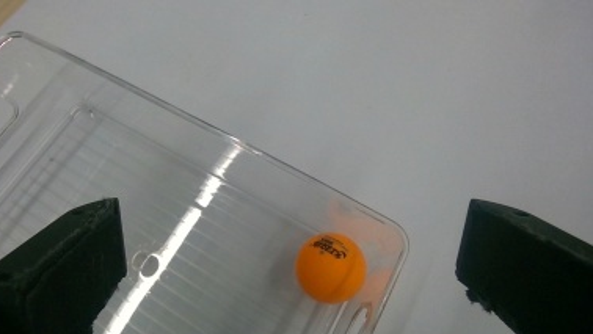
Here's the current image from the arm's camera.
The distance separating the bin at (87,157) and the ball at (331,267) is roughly 20cm.
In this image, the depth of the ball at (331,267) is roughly 18cm.
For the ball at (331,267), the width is 4cm.
